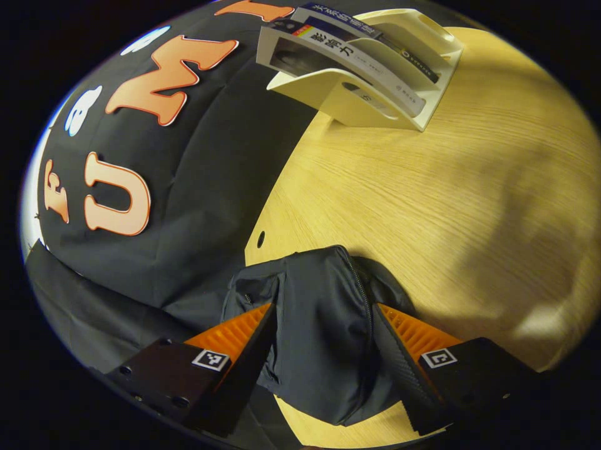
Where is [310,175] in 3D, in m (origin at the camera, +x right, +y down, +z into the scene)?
(0.022, -0.139, 0.478)

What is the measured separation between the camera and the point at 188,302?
847 millimetres

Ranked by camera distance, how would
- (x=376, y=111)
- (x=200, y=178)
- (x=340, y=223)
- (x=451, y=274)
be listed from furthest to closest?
1. (x=200, y=178)
2. (x=340, y=223)
3. (x=376, y=111)
4. (x=451, y=274)

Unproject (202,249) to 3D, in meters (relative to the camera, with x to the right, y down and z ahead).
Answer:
(-0.425, 0.118, 0.786)

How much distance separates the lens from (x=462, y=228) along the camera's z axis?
133 millimetres

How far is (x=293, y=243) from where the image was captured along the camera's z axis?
43.9cm

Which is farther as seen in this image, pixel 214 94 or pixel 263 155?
pixel 263 155

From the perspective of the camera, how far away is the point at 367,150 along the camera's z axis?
0.30 meters

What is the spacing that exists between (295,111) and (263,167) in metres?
0.28

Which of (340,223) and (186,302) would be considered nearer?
(340,223)

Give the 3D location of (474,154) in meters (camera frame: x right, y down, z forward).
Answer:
(0.175, -0.085, 0.134)

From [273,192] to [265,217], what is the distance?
10.9cm

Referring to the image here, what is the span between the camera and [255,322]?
0.11 m

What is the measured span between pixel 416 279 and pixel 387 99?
0.23 meters

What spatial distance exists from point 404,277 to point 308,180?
1.196 feet

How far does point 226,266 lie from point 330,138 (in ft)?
2.51

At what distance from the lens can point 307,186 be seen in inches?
18.59

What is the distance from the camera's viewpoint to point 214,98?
505 mm

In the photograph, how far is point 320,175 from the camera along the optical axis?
42.8 cm

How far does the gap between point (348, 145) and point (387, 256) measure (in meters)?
0.28

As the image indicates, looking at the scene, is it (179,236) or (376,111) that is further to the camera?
(179,236)

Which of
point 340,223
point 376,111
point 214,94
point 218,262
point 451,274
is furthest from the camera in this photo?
point 218,262

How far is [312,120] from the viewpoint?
26.50 inches
